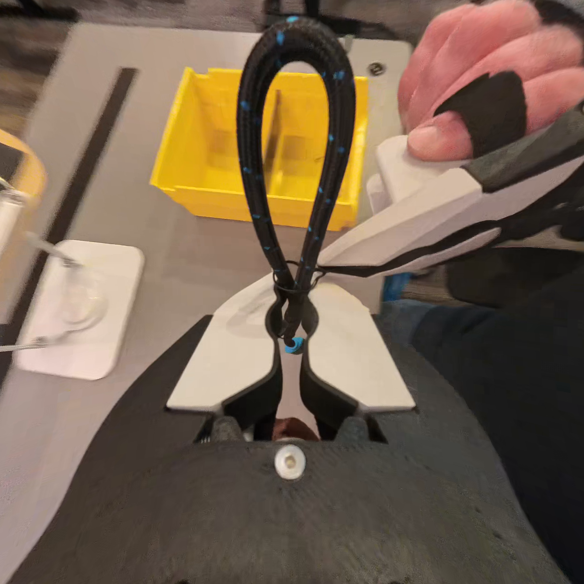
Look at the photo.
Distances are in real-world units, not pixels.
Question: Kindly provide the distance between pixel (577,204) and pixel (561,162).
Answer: 61 millimetres

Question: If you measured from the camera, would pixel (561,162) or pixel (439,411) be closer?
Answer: Pixel (439,411)

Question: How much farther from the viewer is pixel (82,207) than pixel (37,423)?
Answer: 82 millimetres

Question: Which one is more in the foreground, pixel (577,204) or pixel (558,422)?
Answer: Pixel (577,204)

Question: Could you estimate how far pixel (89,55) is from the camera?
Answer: 549 millimetres

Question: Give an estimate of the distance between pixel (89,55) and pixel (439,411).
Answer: 889 millimetres

